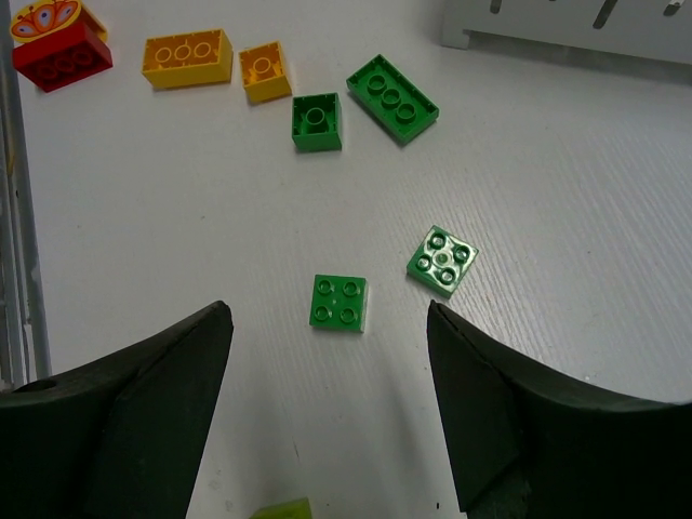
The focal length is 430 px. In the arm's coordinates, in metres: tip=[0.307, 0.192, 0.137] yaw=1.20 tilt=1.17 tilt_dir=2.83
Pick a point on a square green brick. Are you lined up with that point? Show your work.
Square green brick: at (340, 303)
Going straight down, the gripper lands at: (361, 346)
Offset right in the picture ≈ -0.012 m
Offset up in the picture ≈ 0.024 m
Picture right, in the arm's axes = (cos(yaw), sin(yaw)) = (cos(1.20), sin(1.20)) = (0.362, 0.932)
Picture up, in the arm's axes = (-sin(yaw), cos(yaw)) = (-0.932, 0.362)
Move = offset right × picture right + offset up × picture up = -0.012 × (0.362, 0.932) + 0.024 × (-0.932, 0.362) = (-0.027, -0.002) m
Goal = tip + move = (0.307, 0.192) + (-0.027, -0.002) = (0.280, 0.190) m
Distance to move = √((-0.027)² + (-0.002)²) = 0.027 m
Lined up (within 0.02 m)? 0.027 ≥ 0.02, so no
